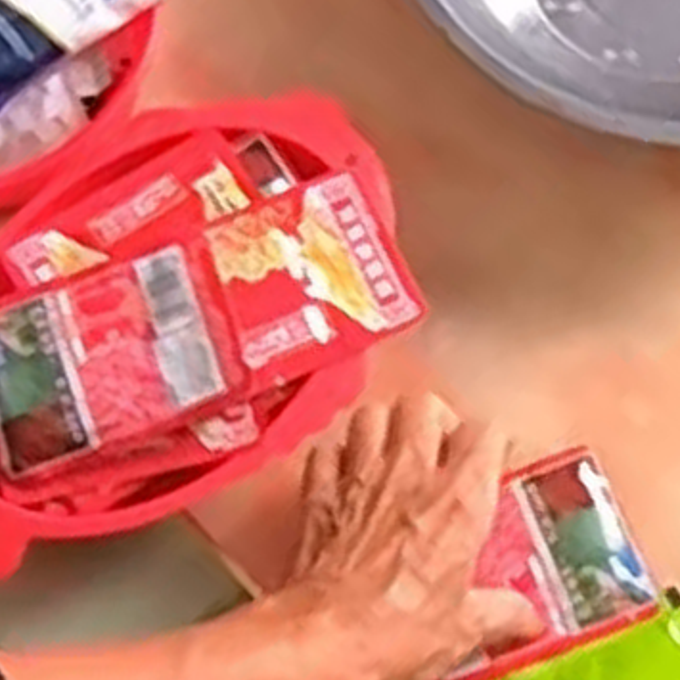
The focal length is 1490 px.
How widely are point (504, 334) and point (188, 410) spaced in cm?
14.7

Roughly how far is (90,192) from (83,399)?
0.303 ft

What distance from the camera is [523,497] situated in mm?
588

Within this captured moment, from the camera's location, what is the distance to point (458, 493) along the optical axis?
0.523 meters

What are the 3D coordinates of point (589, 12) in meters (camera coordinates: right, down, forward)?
(0.114, -0.149, 0.667)

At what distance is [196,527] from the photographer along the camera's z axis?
23.61 inches

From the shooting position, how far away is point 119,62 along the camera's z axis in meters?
0.642

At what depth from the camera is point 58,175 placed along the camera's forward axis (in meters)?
0.611

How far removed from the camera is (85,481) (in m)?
0.562

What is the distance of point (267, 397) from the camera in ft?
1.856

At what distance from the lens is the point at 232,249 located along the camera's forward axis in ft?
1.895

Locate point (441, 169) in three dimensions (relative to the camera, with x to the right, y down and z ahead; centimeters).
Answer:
(4.5, -7.6, 65.8)

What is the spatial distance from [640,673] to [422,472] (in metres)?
0.116

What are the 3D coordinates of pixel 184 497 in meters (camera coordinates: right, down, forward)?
(-0.058, 0.058, 0.561)

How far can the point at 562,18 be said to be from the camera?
0.665 meters

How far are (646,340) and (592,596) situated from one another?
0.113 metres
